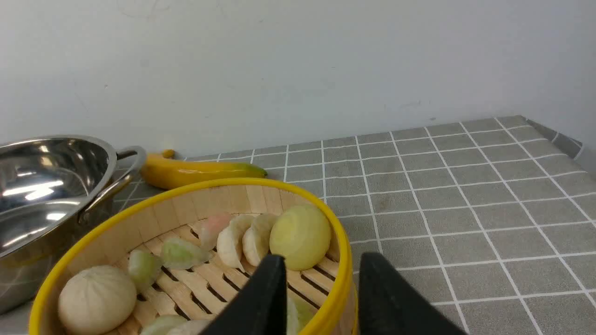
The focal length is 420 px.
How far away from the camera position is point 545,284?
0.317 m

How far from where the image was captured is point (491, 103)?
56.6 centimetres

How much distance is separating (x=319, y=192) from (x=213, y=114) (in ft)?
0.667

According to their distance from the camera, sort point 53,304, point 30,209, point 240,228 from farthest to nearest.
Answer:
point 30,209 → point 240,228 → point 53,304

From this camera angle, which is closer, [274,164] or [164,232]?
[164,232]

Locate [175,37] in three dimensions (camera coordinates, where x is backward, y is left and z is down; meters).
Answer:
(-0.524, 0.163, -0.170)

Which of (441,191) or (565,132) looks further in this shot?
(565,132)

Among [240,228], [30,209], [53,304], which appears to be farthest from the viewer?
[30,209]

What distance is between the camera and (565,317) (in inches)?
11.41

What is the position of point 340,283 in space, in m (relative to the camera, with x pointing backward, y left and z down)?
(-0.261, -0.021, 0.067)

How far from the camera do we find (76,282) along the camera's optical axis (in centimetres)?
28.7

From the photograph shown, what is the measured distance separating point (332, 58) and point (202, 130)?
0.206m

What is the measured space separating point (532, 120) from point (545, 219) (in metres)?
0.250

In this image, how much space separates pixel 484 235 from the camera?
37.3 centimetres

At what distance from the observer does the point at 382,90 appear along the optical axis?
0.558 meters

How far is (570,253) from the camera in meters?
0.340

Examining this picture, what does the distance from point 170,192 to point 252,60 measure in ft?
0.737

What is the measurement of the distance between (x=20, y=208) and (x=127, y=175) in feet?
0.708

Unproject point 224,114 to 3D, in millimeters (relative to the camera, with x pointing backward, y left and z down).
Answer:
(-579, 113, -83)

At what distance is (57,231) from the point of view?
36.3cm

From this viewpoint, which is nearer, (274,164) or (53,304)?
(53,304)

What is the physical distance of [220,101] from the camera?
1.866ft

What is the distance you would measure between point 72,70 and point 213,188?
29.7 centimetres
